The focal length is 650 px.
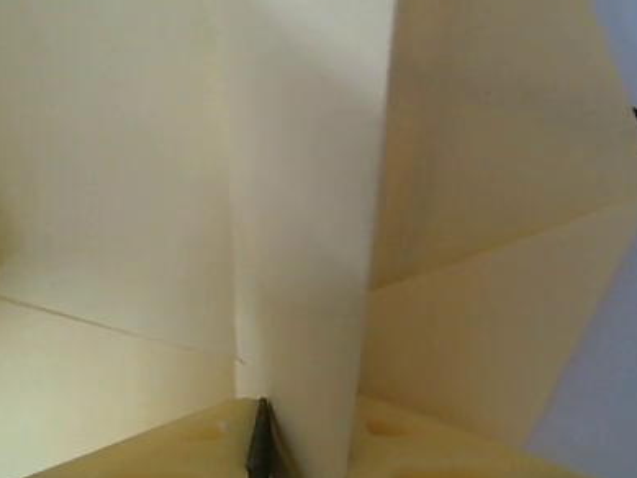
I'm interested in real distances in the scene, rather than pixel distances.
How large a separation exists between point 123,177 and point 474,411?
0.210 feet

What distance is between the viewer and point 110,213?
0.105 meters

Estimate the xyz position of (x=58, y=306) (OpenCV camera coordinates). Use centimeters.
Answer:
(-4.6, 1.2, 11.2)

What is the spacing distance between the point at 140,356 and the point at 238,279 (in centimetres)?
2.4

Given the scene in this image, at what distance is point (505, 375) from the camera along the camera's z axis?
3.62 inches

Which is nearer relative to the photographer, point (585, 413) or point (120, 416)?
point (585, 413)

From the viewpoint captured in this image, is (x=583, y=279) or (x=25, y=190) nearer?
(x=583, y=279)

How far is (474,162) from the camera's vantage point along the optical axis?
0.281 feet

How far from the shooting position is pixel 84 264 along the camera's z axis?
0.109 m

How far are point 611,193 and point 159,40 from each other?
6.7 cm

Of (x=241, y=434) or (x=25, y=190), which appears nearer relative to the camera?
(x=241, y=434)

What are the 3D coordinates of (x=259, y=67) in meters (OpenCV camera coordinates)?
(-0.009, -0.025, 0.093)

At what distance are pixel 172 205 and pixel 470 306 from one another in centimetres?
4.8

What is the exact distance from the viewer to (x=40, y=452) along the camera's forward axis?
12.0 cm

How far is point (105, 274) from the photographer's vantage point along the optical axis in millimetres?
108

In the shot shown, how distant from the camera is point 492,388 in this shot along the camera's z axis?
0.093 metres

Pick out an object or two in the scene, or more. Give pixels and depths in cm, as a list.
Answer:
- pale-yellow paper (84,69): 10.0 cm

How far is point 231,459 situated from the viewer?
72mm
